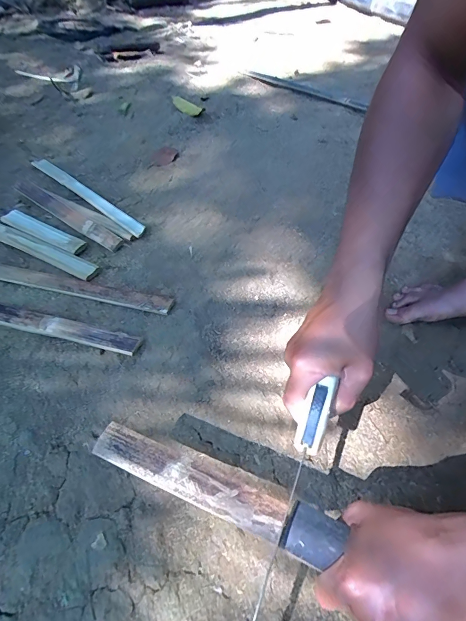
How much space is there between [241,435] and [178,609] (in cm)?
18.8

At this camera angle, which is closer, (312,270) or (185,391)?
(185,391)

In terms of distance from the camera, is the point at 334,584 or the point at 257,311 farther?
the point at 257,311

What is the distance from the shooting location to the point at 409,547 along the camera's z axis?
0.261 meters

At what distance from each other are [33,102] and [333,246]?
45.73 inches

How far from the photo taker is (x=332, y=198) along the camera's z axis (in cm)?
82.5

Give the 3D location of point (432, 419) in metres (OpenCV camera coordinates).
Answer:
(0.274, 0.150, 0.491)

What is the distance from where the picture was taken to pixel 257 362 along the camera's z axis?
55.6cm

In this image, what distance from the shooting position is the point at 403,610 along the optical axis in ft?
0.804

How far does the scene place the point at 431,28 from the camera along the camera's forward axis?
28.7cm

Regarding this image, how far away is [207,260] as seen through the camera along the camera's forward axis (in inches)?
26.90

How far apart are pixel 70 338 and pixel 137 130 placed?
28.57 inches

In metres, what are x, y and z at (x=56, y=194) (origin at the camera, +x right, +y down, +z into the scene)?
(-0.393, -0.258, 0.797)

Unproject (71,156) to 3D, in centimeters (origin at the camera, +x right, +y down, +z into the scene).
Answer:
(-42.5, -40.6, 94.1)

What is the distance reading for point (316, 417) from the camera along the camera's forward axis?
31.1 centimetres

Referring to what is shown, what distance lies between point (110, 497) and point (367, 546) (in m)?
0.287

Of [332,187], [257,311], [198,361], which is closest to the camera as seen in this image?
[198,361]

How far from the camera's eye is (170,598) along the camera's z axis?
1.186 feet

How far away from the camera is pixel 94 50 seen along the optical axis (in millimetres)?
1525

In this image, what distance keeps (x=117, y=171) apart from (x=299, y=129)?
54.2 centimetres

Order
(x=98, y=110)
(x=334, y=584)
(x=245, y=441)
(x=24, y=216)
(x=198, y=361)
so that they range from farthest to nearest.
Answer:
(x=98, y=110) > (x=24, y=216) > (x=198, y=361) > (x=245, y=441) > (x=334, y=584)

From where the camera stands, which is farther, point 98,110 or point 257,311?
point 98,110

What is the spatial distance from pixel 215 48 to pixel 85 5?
1.085 meters
